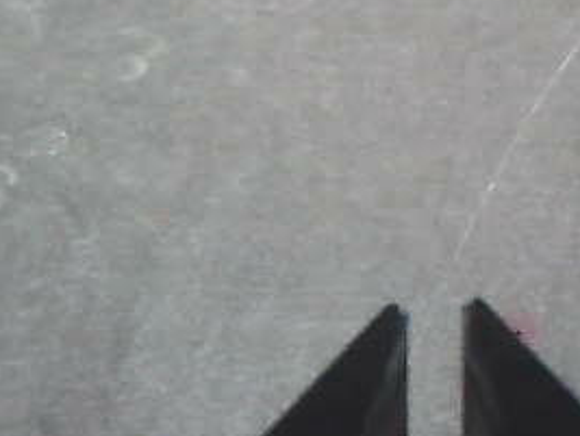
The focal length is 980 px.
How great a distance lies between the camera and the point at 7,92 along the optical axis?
0.341m

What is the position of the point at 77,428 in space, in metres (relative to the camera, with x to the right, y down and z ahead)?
(-0.049, 0.049, 0.248)

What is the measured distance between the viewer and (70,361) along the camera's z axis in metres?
0.262

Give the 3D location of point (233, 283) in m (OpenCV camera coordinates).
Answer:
(-0.015, 0.017, 0.277)

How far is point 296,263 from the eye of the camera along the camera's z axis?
0.918ft

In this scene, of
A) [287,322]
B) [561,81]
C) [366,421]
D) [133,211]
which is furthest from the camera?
[561,81]

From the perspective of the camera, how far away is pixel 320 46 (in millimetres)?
353

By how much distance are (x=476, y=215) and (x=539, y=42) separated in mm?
95

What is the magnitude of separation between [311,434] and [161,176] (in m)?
0.222

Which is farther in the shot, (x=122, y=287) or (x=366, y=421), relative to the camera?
(x=122, y=287)

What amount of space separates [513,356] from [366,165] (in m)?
0.204

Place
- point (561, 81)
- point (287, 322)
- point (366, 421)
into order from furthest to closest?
point (561, 81) > point (287, 322) > point (366, 421)

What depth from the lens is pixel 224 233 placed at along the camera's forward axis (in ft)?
0.950

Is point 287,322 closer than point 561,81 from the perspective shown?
Yes

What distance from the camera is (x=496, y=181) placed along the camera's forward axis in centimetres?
29.9

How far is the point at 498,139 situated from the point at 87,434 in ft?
0.494

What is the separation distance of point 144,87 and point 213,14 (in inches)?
1.92

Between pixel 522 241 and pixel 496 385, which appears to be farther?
pixel 522 241

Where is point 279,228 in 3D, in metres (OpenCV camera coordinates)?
(-0.003, 0.003, 0.290)

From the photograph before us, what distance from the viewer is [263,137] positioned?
319mm

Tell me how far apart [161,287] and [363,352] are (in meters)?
0.173

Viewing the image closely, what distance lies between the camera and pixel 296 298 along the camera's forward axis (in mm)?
272

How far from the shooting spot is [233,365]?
0.844 ft
